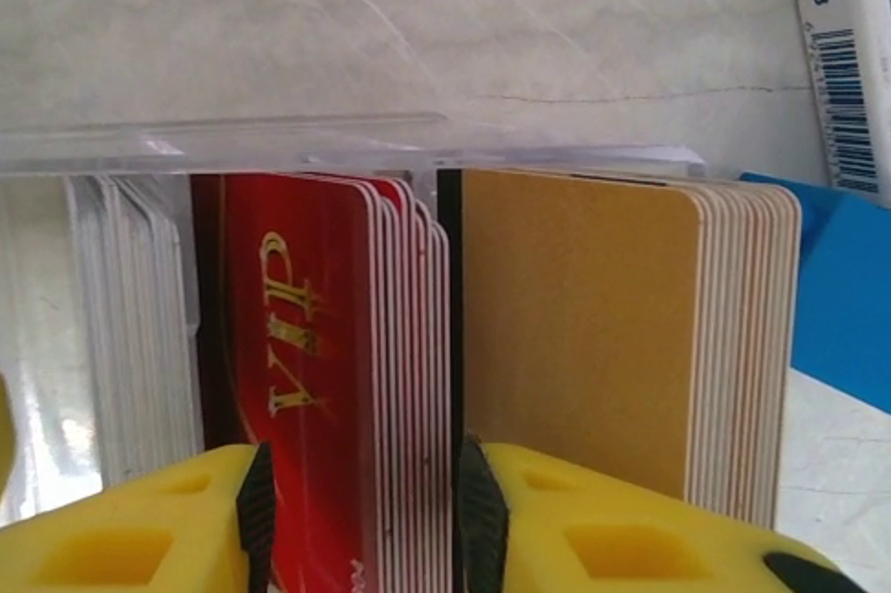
Along the tool's up/down axis, how far is the red cards at (x=328, y=392) from the gripper's pointing line? Roughly is fine.
Answer:
Up: 1 cm.
